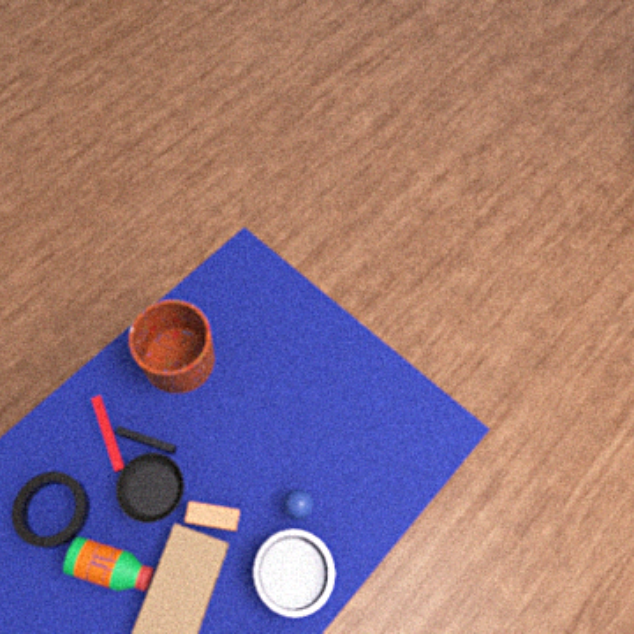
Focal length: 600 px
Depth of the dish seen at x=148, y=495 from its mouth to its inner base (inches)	1
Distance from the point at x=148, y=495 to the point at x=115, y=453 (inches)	3
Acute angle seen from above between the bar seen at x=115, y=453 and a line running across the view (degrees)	64
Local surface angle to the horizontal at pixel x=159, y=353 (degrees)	1
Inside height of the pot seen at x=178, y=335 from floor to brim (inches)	4
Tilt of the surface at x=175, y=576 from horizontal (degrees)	0
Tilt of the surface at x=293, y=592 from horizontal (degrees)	0
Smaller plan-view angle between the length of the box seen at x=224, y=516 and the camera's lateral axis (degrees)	7
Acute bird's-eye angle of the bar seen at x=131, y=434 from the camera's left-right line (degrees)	17
